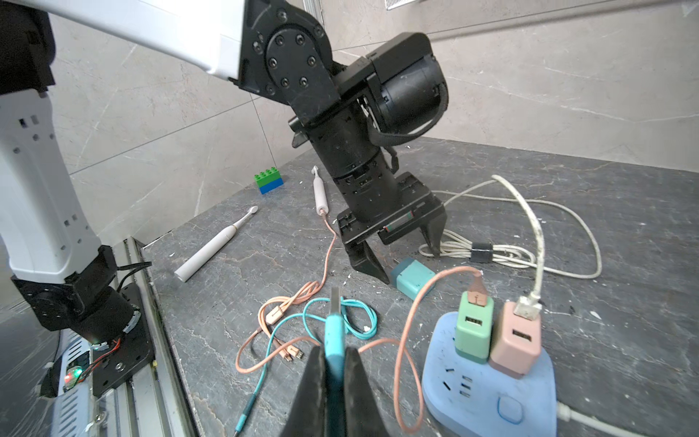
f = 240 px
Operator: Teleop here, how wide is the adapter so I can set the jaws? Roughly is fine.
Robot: About 41 millimetres.
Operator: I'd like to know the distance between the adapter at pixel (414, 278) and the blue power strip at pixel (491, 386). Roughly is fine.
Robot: About 126 millimetres.
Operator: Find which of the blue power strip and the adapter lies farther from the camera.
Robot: The adapter.
